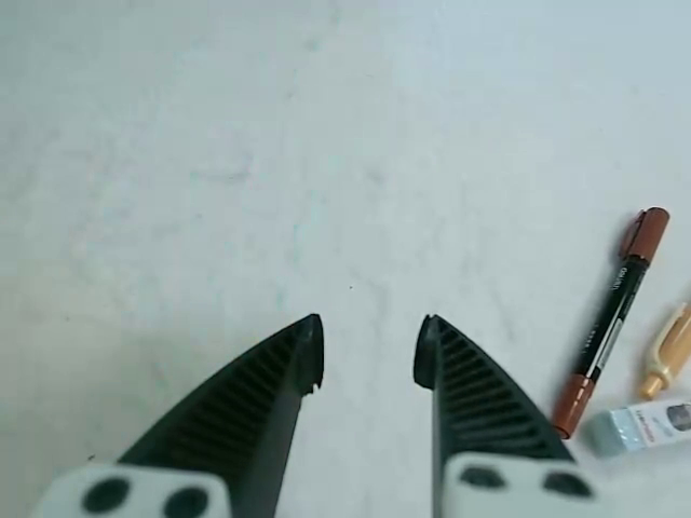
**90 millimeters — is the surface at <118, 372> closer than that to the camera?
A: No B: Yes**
A: No

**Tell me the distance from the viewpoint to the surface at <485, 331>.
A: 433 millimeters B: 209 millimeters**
B: 209 millimeters

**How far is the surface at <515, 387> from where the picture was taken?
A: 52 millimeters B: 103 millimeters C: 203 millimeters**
B: 103 millimeters

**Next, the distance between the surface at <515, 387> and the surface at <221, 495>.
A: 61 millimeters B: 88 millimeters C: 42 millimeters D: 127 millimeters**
A: 61 millimeters

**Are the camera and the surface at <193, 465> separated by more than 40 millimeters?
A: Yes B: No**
A: Yes

